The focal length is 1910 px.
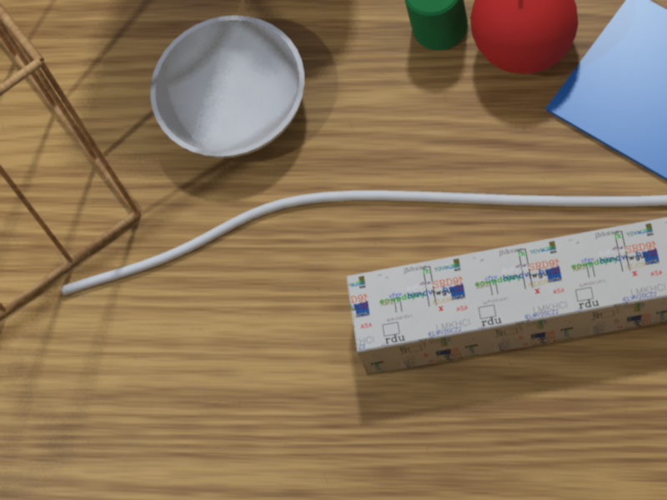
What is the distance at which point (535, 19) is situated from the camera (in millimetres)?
1073

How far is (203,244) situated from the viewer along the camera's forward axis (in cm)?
110.9

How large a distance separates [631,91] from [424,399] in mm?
217

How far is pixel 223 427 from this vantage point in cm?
106.8

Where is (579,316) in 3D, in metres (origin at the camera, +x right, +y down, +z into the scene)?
(0.131, 0.035, 1.024)

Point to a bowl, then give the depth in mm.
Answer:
(228,87), 1144 mm

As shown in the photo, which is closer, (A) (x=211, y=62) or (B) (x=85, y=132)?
(B) (x=85, y=132)

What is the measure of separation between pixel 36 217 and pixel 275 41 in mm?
185

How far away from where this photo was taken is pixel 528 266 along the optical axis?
1033 mm

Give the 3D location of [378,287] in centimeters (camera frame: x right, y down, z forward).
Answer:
(2.5, 2.0, 104.2)

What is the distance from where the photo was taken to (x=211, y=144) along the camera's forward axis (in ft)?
3.698

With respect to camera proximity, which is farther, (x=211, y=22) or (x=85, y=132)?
(x=211, y=22)

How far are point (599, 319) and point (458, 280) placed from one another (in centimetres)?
7.9

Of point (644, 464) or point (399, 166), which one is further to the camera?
point (399, 166)

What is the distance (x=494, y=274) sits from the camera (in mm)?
1034

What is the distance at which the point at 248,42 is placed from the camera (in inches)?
45.06

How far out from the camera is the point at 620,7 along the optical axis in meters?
1.123

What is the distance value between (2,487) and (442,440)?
0.249 meters
